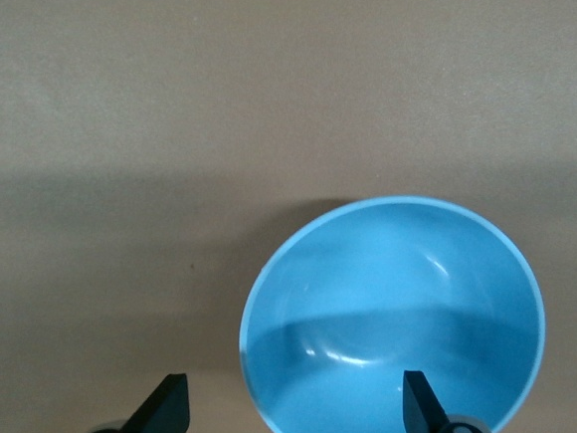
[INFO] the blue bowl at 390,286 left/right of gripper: right
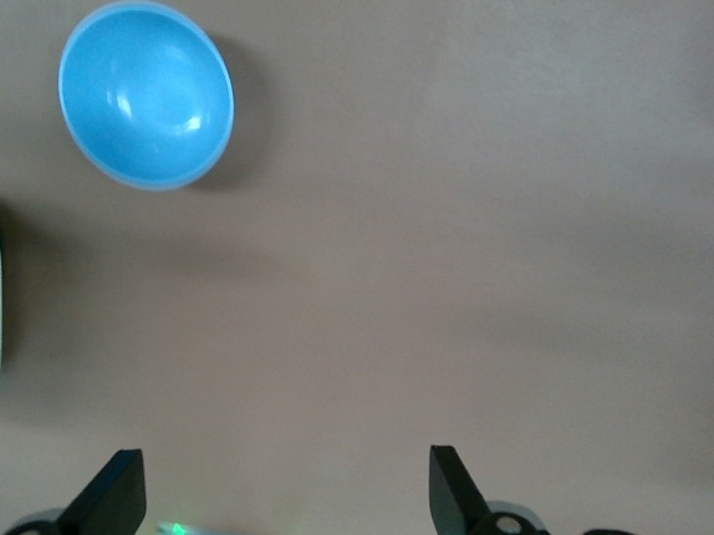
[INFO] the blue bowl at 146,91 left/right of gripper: left
